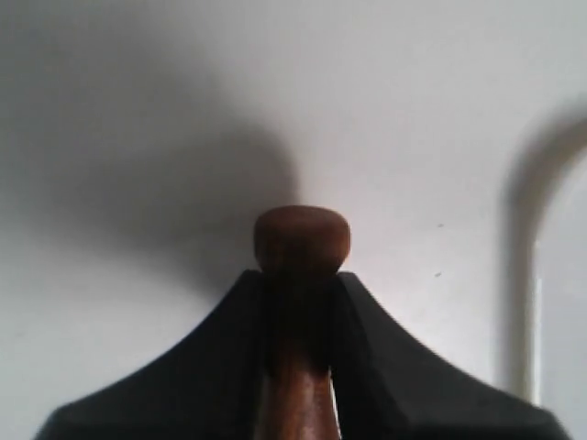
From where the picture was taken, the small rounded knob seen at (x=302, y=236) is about 0.106 m away.
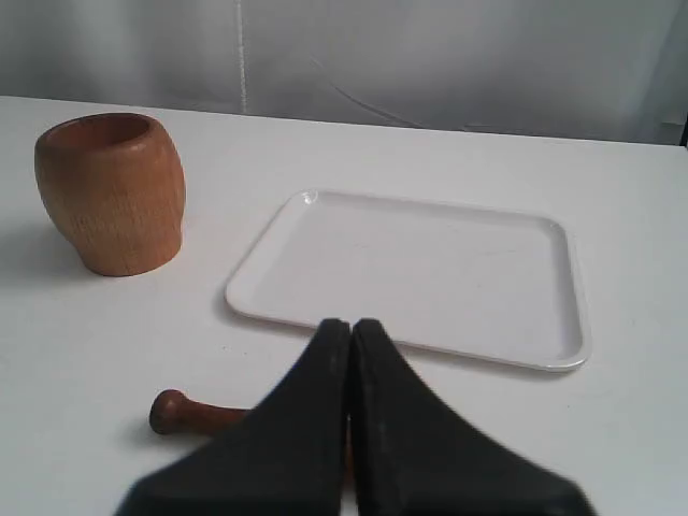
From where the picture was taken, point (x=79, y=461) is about 0.297 m away.
